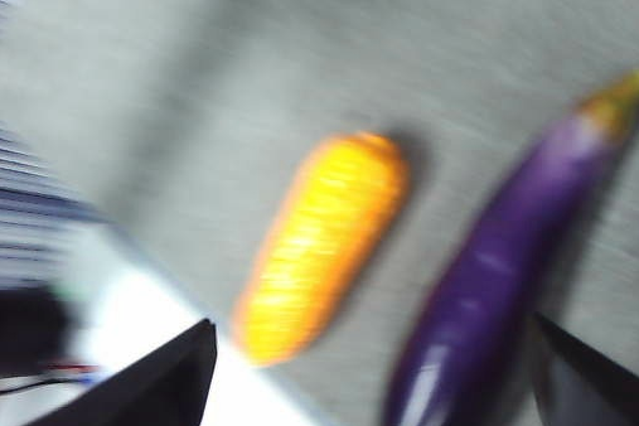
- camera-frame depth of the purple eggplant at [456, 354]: 23 cm
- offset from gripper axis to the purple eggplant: Right by 3 cm, down by 7 cm
